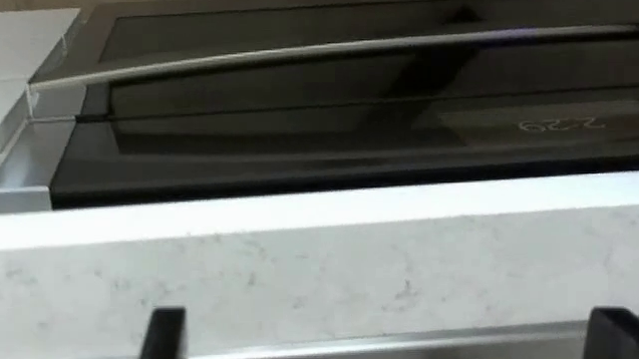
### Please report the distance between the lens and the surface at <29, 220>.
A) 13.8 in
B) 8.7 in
A) 13.8 in

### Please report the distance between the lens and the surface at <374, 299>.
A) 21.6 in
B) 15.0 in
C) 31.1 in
B) 15.0 in

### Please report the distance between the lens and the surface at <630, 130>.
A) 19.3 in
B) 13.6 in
A) 19.3 in

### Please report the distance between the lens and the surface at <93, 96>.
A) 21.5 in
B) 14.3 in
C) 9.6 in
A) 21.5 in

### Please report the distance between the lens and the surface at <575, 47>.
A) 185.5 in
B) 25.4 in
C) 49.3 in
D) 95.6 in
B) 25.4 in

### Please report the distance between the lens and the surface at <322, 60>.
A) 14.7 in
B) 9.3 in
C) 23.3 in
C) 23.3 in

